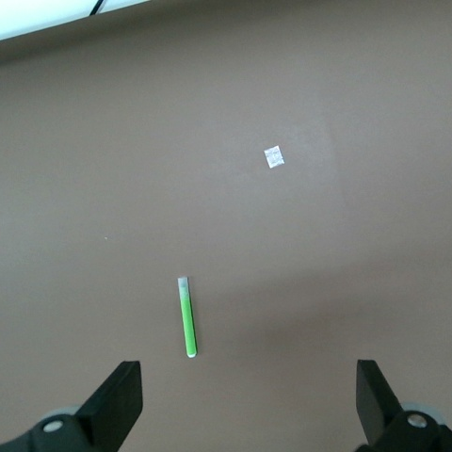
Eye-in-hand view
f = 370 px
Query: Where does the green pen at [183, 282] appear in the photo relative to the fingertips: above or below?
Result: In the photo, the green pen at [183, 282] is above the fingertips.
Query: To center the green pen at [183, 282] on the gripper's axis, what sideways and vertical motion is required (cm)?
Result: You'd move 13.6 centimetres left and 5.9 centimetres down.
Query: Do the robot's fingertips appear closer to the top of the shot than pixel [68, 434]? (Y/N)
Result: Y.
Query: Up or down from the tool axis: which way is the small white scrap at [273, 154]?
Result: The gripper should go up.
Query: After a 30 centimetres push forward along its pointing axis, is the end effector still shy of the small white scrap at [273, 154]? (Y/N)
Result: Y
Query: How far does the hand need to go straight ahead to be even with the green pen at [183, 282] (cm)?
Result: 42.2 centimetres from the fingertips.
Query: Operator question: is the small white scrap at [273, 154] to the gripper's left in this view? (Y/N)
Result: N
